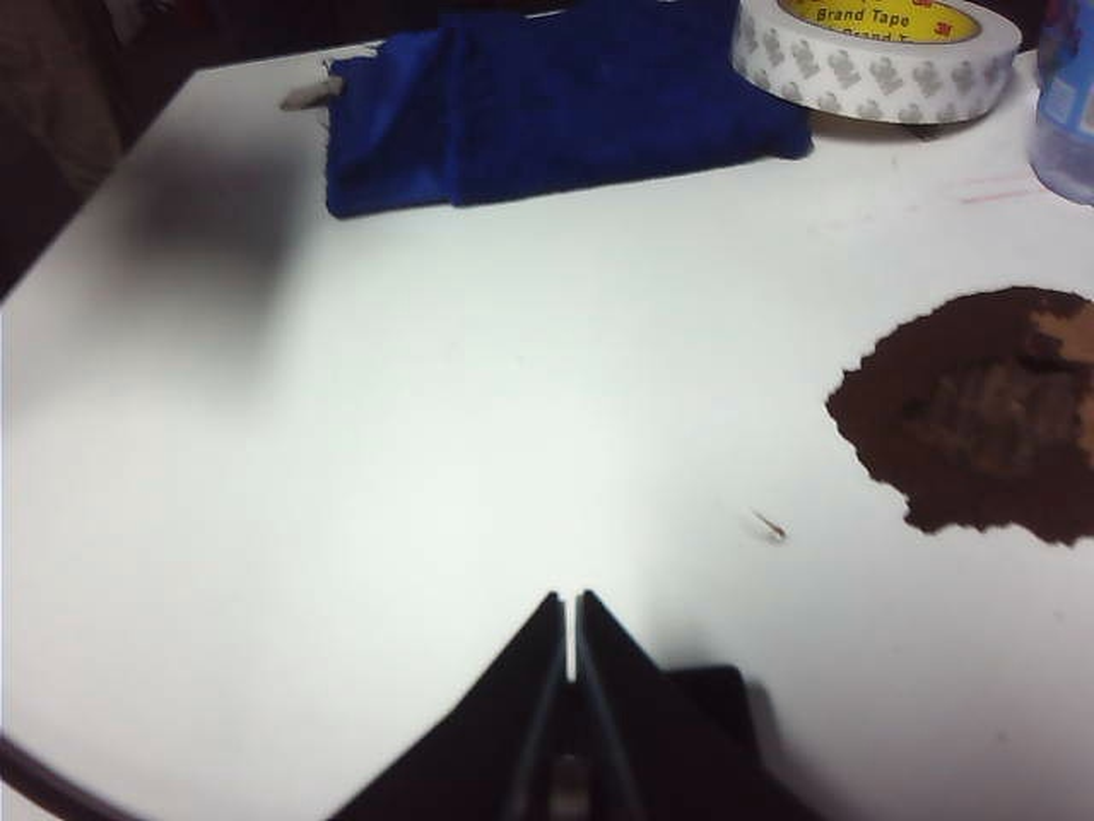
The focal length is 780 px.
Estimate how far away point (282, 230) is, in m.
0.329
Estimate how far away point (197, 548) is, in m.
0.208
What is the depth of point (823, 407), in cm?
21.8
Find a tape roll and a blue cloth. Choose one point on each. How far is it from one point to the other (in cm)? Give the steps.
Tape roll: at (872, 60), depth ~ 29.5 cm
Blue cloth: at (547, 94), depth ~ 35.0 cm
Difference in the image plane ~ 12.3 cm
Depth difference = 35.0 - 29.5 = 5.5 cm
Distance = sqrt(difference in the image plane**2 + depth difference**2) = sqrt(12.3**2 + 5.5**2) = 13.5 cm
